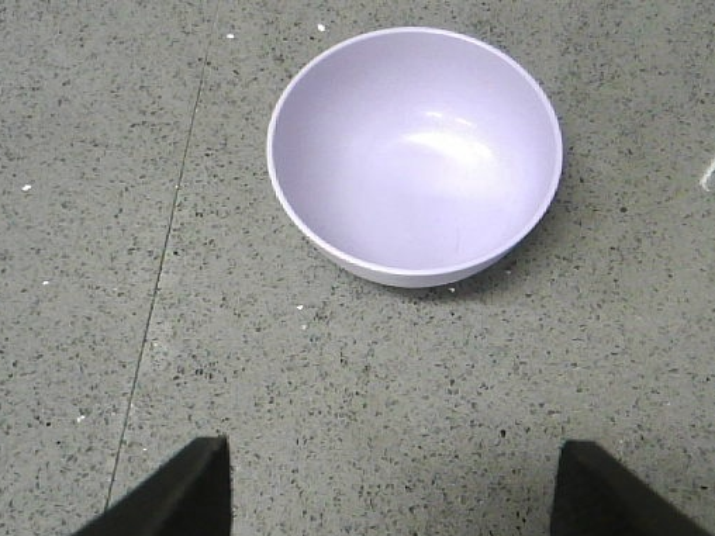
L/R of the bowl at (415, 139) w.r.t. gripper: Right.
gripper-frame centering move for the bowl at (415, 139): Right 1.2 centimeters / up 2.6 centimeters.
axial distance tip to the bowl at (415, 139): 27.1 centimeters.
